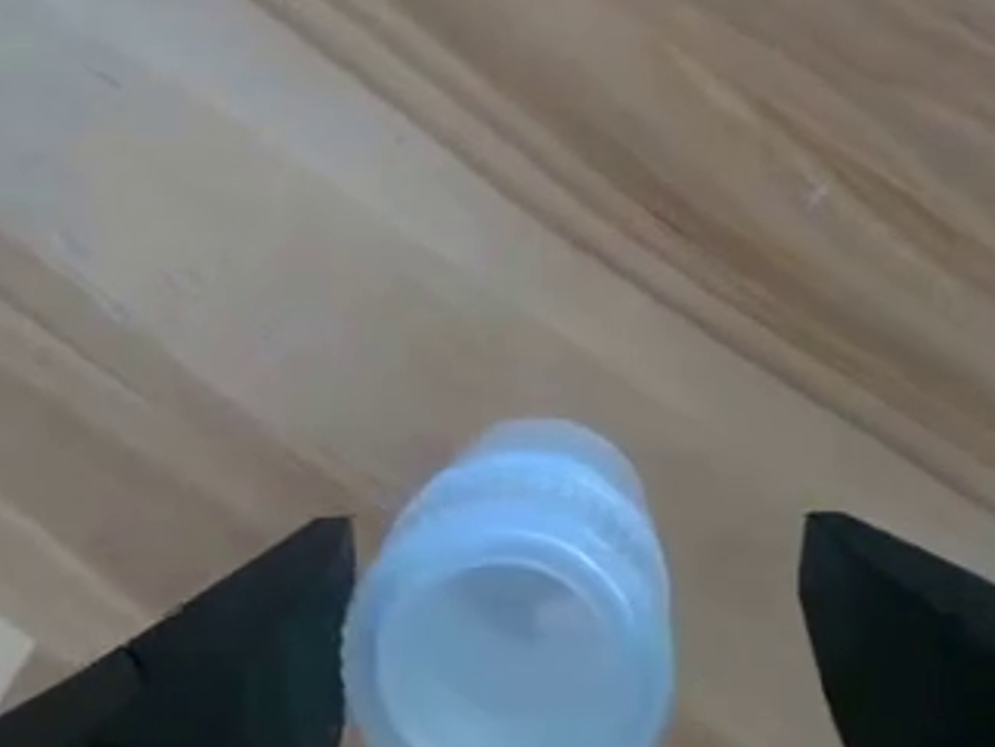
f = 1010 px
> gap between jaw tips and the white cap? [centimetres]
1.3 cm
